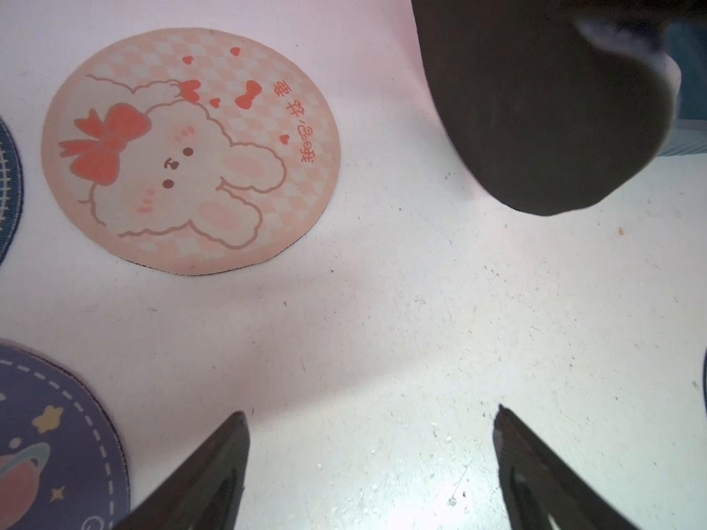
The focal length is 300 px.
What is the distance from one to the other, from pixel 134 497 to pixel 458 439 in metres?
0.18

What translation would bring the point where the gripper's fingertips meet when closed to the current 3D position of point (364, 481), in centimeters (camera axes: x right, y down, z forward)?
(0.2, 6.7, 7.6)

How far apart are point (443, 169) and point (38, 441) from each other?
0.29m

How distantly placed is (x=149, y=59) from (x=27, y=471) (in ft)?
0.77

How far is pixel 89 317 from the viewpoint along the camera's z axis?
0.17 meters

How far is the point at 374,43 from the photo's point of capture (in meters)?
0.27

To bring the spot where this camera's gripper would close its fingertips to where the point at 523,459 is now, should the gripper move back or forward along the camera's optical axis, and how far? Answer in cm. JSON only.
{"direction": "back", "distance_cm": 2.2}

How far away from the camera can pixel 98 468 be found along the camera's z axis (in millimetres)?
150

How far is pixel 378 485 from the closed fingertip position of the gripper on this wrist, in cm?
10.5

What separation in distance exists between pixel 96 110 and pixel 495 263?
0.968 feet

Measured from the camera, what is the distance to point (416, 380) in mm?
194

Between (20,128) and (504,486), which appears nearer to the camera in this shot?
(504,486)

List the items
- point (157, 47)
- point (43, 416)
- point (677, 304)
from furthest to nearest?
1. point (677, 304)
2. point (157, 47)
3. point (43, 416)

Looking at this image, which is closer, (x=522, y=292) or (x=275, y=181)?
(x=275, y=181)

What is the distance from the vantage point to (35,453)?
14.7 cm

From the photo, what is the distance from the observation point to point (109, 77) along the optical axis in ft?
0.67

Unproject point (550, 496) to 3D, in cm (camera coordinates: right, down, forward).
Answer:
(4.4, 4.8, 6.4)

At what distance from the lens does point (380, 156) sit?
0.23m

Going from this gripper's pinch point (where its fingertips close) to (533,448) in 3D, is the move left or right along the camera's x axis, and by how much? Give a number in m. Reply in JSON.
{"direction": "right", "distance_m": 0.041}

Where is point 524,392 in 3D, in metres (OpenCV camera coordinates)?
(0.123, 0.085, 0.208)

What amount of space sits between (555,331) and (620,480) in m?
0.10

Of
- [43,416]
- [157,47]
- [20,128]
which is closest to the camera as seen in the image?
[43,416]

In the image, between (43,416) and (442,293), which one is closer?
(43,416)

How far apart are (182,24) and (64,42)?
7.4cm

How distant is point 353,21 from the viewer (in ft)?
0.89

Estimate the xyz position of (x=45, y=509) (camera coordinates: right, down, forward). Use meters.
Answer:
(-0.138, 0.103, 0.142)

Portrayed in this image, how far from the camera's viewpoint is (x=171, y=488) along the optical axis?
0.224 ft
